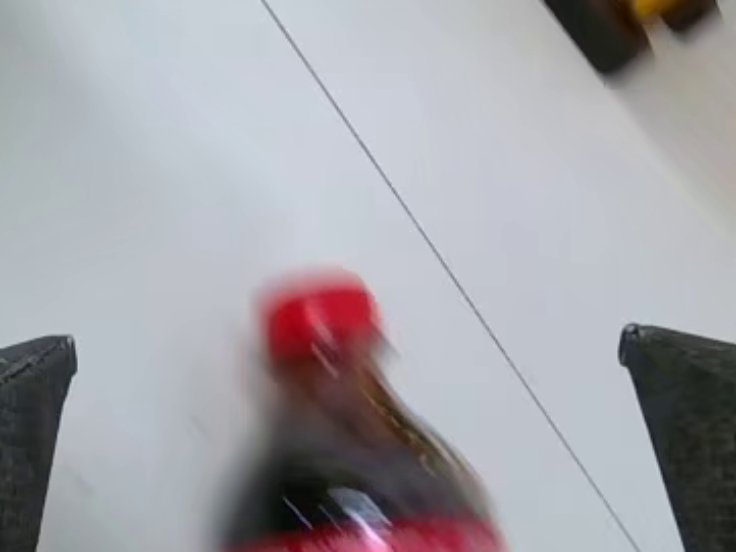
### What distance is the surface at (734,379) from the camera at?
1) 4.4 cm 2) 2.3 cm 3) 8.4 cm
3)

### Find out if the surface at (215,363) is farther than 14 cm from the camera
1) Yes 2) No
1)

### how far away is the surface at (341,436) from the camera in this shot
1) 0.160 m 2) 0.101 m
1)

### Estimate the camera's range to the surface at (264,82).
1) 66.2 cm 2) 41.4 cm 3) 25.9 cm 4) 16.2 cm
3)

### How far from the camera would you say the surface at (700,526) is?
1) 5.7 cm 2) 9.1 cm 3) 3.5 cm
2)

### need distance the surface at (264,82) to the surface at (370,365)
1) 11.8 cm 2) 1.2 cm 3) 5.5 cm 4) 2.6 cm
1)

